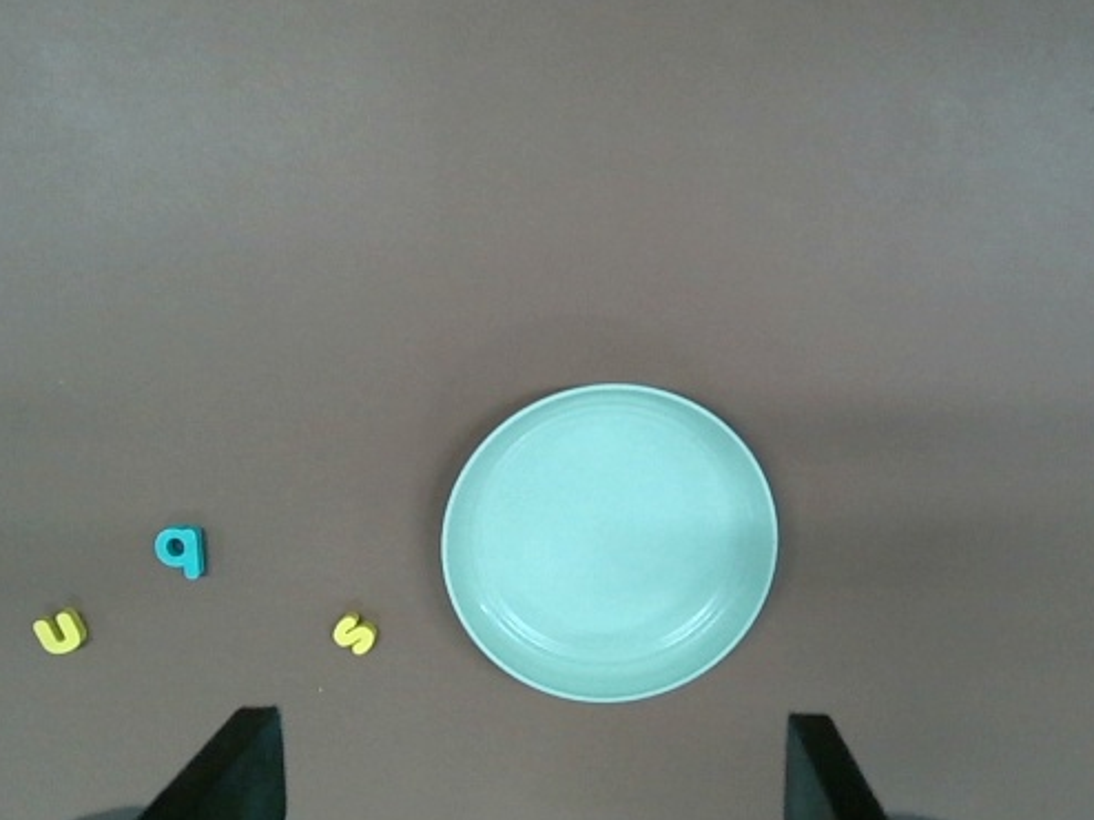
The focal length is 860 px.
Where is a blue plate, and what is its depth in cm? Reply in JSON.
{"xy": [610, 517], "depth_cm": 52.5}
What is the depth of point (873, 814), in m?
0.114
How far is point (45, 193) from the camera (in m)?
0.468
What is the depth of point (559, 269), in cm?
49.4
